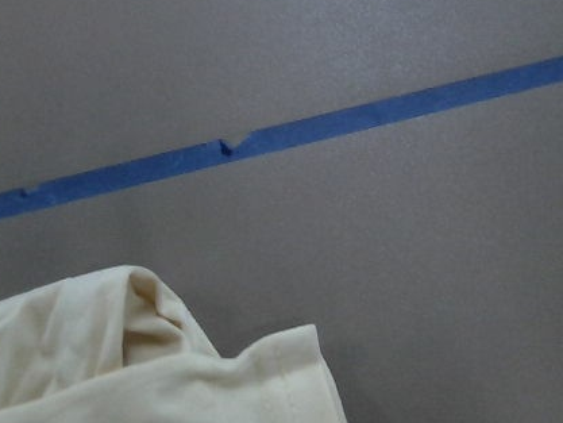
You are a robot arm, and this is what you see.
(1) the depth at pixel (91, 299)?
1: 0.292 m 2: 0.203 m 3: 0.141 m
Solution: 2
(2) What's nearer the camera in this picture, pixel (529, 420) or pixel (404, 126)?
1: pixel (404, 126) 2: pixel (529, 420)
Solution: 2
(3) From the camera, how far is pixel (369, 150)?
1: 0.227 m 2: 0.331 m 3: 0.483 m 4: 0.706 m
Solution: 1
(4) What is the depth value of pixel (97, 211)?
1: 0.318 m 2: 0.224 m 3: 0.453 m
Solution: 2
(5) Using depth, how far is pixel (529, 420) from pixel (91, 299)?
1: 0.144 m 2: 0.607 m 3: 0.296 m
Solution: 1
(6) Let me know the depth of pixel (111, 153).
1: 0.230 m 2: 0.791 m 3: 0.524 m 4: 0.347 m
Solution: 1
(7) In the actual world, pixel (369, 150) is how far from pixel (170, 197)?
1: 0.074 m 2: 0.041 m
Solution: 1
